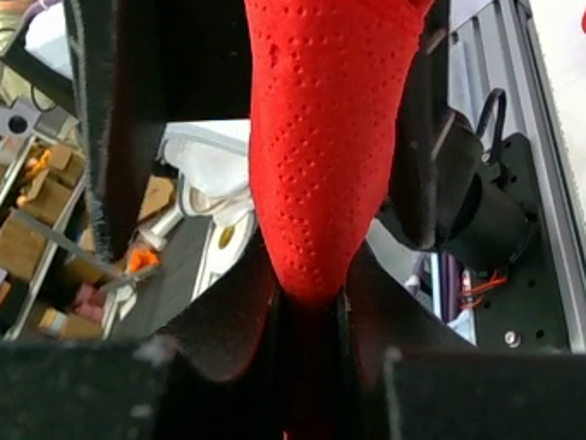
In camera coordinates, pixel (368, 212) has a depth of 3.7 inches.
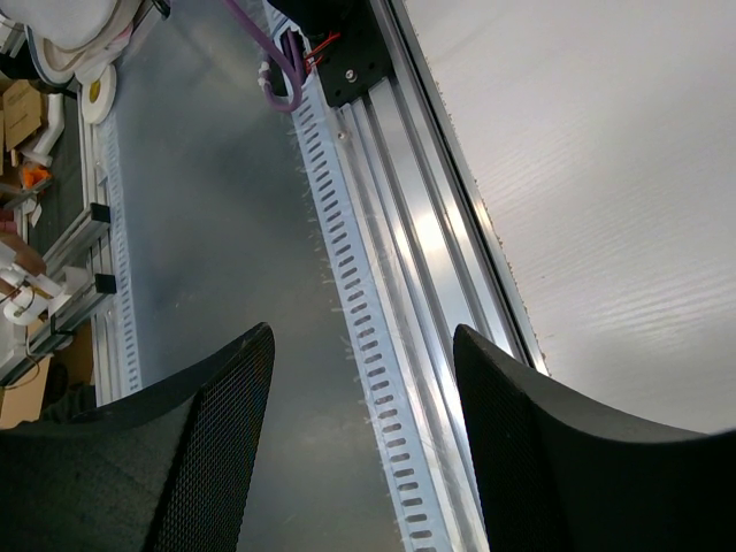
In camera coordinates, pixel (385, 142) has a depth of 15.0 inches.
